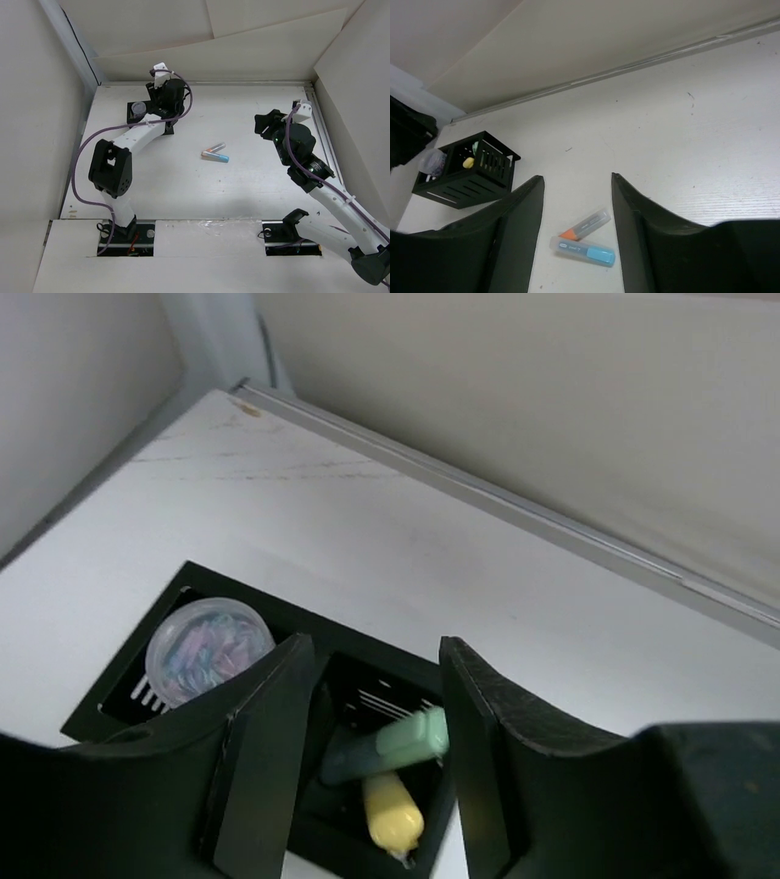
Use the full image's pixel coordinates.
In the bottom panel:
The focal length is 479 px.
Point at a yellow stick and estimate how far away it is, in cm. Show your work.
Position in the image: (392, 812)
Edges: (366, 826), (421, 812)
Size in the image = √((421 - 366)² + (826 - 812)²) = 57 px
Actual size ≈ 2.4 cm
Depth = focal length × actual size / size in the image = 479 × 2.4 / 57 = 20.2 cm
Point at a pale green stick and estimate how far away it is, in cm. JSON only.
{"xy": [400, 737], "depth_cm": 24.3}
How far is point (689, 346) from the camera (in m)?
0.298
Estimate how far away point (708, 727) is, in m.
0.034
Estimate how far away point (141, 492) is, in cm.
46.2
